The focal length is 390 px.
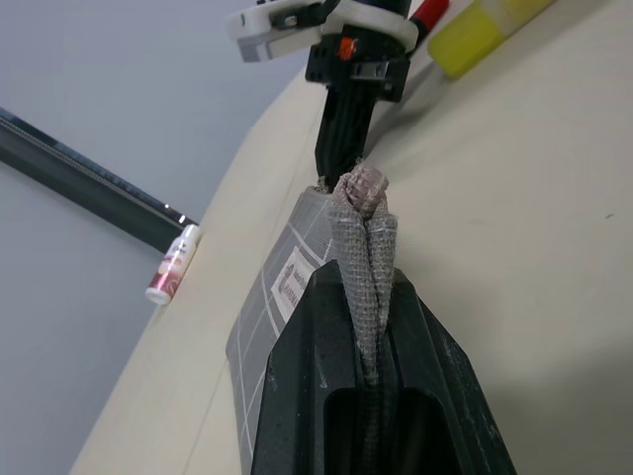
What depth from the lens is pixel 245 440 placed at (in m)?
0.176

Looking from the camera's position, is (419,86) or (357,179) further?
(419,86)

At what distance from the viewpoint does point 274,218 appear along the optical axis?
31.1cm

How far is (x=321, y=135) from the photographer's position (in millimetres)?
244

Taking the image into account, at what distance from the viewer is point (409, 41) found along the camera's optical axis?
215 mm

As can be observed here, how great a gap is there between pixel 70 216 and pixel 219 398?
0.713m

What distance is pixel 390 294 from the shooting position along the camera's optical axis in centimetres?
6.8

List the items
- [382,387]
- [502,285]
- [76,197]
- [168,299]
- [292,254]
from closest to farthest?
[382,387]
[502,285]
[292,254]
[168,299]
[76,197]

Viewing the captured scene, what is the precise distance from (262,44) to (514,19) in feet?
0.406

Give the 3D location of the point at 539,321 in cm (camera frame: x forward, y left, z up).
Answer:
(9.4, -5.5, -2.0)

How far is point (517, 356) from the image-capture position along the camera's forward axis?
92mm

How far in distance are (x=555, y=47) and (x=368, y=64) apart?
0.090 m

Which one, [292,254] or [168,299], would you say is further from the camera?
[168,299]

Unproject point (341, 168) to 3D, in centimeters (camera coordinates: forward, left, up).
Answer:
(24.4, -1.6, 4.4)

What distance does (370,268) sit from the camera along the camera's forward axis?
0.068m

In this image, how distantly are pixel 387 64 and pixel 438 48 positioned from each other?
0.027 metres

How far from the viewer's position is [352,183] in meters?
0.075

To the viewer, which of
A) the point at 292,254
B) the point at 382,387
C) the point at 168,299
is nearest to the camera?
the point at 382,387

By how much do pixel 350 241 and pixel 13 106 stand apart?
35.82 inches

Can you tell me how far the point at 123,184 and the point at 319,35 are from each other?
28.04 inches

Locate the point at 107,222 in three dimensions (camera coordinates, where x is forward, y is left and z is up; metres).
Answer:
(0.813, 0.439, 0.035)

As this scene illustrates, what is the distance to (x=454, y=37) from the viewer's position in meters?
0.198

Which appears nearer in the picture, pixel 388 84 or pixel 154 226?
pixel 388 84
